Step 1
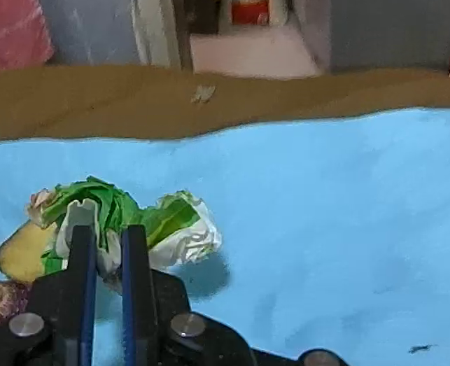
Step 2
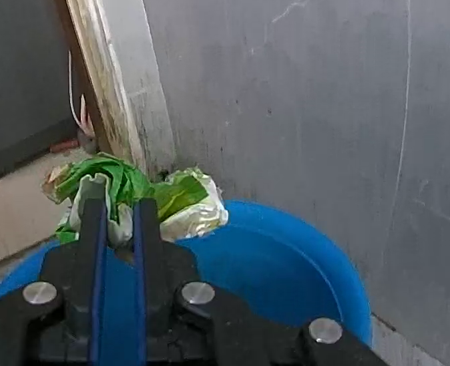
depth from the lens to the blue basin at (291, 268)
about 306 millimetres
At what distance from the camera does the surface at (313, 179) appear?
about 655 millimetres
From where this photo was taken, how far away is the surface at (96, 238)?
about 97 millimetres
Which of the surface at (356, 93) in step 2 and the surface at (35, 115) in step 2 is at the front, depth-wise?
the surface at (356, 93) in step 2
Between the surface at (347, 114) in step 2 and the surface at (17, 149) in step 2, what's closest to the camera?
the surface at (347, 114) in step 2
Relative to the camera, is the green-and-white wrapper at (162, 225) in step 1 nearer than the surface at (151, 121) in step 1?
yes
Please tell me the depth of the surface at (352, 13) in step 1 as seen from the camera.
about 979 millimetres
